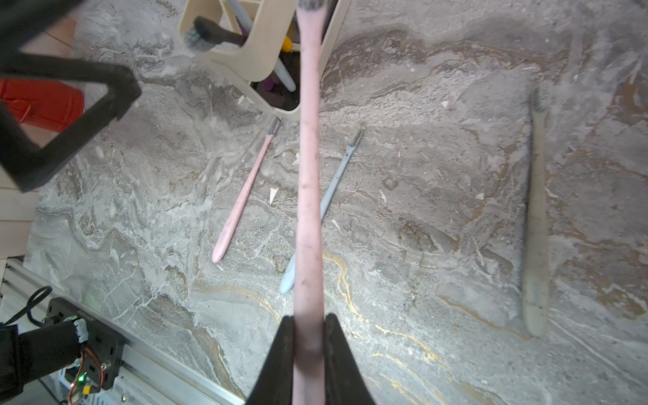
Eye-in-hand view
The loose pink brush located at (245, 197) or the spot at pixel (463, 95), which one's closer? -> the spot at pixel (463, 95)
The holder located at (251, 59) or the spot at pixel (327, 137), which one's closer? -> the holder located at (251, 59)
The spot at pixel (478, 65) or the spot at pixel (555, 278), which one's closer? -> the spot at pixel (555, 278)
